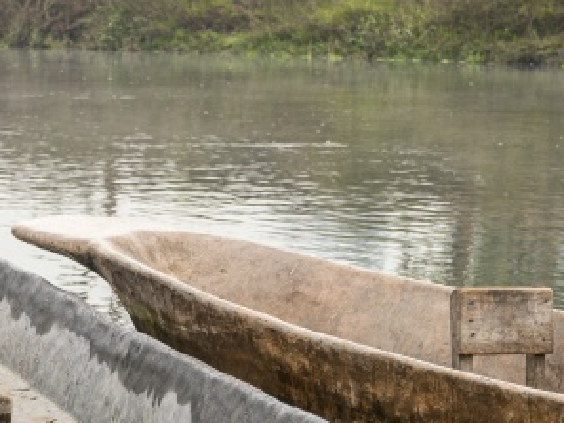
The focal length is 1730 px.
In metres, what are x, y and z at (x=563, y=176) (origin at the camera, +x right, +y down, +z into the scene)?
(2.35, -0.30, 15.03)

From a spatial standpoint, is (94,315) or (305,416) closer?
(305,416)

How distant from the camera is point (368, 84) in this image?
23830 mm

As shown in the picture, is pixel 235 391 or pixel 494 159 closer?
pixel 235 391

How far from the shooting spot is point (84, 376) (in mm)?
5970

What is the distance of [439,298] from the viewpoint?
295 inches

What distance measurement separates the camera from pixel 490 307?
6.77 m

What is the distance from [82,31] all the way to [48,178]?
60.6 feet

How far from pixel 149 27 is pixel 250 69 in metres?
5.34

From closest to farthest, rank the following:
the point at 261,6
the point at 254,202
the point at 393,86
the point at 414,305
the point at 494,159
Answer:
the point at 414,305
the point at 254,202
the point at 494,159
the point at 393,86
the point at 261,6

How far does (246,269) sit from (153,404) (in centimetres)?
281

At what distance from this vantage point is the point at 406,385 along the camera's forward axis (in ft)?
20.6

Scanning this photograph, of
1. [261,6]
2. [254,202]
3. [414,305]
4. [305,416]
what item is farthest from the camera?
[261,6]

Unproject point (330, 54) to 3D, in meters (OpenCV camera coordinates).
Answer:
(0.79, -2.59, 28.89)

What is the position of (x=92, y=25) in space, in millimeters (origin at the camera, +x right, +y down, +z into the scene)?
(-3507, -3458, 32083)

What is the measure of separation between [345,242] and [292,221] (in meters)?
0.85

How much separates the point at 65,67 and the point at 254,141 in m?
10.6

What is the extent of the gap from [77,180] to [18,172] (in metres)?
0.69

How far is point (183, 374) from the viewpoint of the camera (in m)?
5.10

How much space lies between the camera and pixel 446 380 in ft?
20.2

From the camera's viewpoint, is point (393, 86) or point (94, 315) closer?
point (94, 315)

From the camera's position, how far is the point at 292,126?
1845 cm

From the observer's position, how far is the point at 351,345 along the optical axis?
644cm
